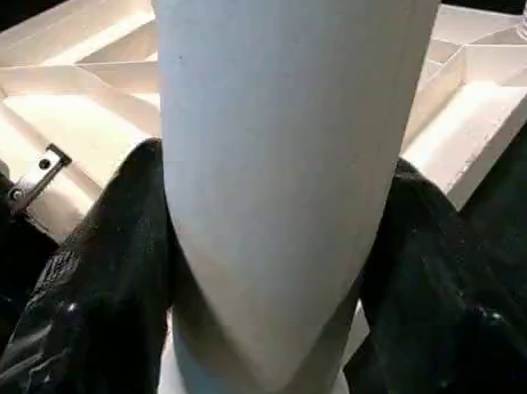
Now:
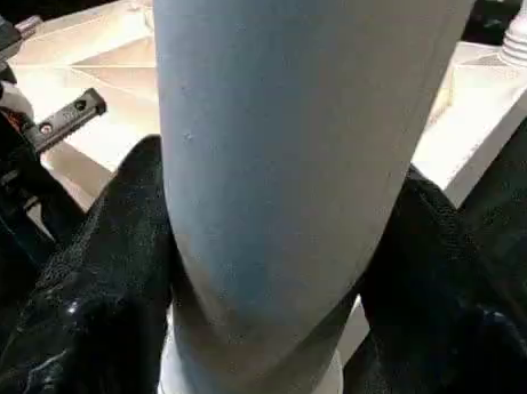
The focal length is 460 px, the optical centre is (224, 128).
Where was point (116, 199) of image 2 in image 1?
on the gripper
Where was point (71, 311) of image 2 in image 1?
on the gripper
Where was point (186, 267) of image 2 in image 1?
on the gripper
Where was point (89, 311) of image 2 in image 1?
on the gripper
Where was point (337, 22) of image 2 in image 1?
out of view
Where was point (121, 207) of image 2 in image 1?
on the gripper
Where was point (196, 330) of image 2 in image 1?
on the gripper
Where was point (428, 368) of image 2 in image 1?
on the gripper
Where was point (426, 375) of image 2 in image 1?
on the gripper
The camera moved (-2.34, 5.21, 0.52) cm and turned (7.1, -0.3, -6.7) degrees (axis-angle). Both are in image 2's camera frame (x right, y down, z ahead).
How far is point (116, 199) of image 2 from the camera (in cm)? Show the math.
Same point in image 1: it moves with the camera, so can't triangulate
Depth ≈ 7.0 cm
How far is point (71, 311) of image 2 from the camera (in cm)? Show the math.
Same point in image 1: it moves with the camera, so can't triangulate
Depth ≈ 5.2 cm
